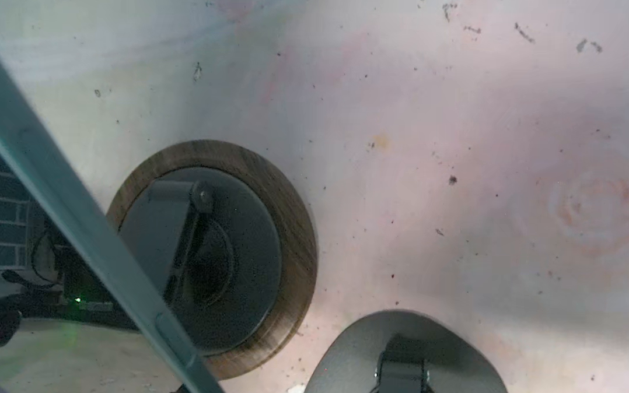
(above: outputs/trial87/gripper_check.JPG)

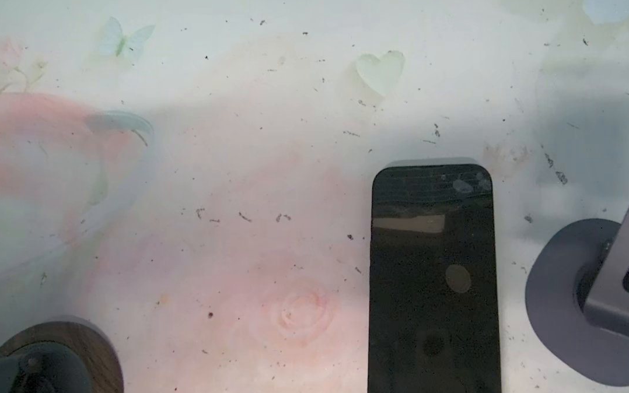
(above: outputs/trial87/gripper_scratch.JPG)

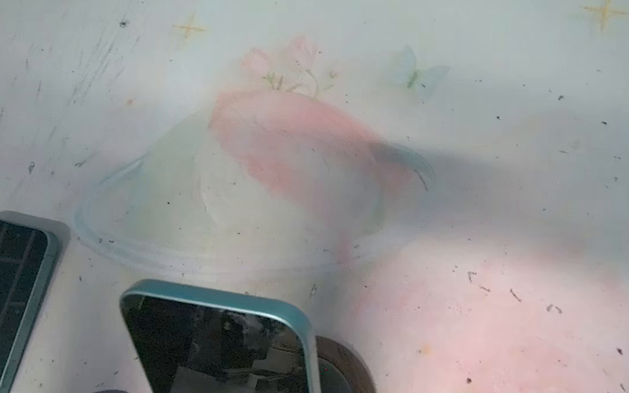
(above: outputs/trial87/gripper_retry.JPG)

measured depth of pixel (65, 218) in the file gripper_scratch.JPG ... 0.301 metres
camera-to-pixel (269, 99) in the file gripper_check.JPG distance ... 0.179 metres
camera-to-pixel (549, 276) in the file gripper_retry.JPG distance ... 0.233 metres
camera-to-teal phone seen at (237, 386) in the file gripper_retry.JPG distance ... 0.151 metres
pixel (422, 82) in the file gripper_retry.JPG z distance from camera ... 0.303 metres
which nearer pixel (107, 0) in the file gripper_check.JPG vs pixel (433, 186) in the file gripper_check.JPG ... Pixel (433, 186) in the file gripper_check.JPG
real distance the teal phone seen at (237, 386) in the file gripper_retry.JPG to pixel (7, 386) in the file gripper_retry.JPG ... 0.248 metres
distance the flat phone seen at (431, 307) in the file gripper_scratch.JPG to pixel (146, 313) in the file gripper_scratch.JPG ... 0.175 metres
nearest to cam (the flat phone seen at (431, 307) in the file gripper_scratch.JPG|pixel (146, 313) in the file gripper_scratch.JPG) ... The flat phone seen at (431, 307) in the file gripper_scratch.JPG
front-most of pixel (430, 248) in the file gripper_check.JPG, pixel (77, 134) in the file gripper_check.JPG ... Pixel (430, 248) in the file gripper_check.JPG
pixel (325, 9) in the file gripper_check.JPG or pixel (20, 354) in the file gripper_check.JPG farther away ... Pixel (325, 9) in the file gripper_check.JPG
